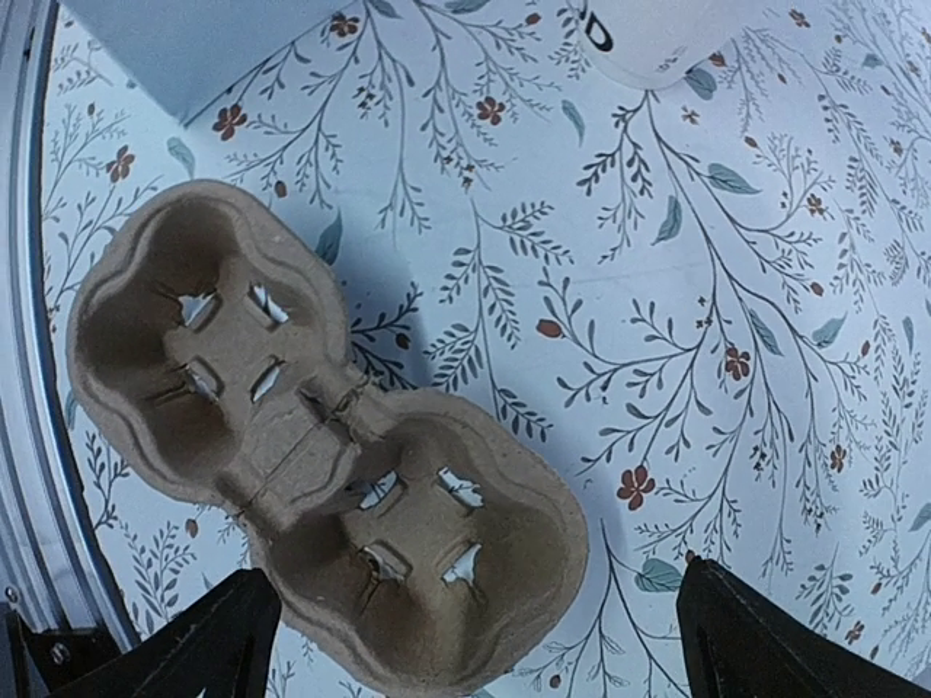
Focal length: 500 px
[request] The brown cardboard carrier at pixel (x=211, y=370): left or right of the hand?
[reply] From what I can see, left.
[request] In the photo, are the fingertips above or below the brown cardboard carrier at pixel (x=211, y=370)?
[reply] The fingertips appear below the brown cardboard carrier at pixel (x=211, y=370) in the photo.
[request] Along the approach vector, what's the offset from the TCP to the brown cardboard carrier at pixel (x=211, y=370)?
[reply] Something like 10.7 cm.
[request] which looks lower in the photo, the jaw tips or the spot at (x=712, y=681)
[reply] In the photo, the spot at (x=712, y=681) appears lower than the jaw tips.
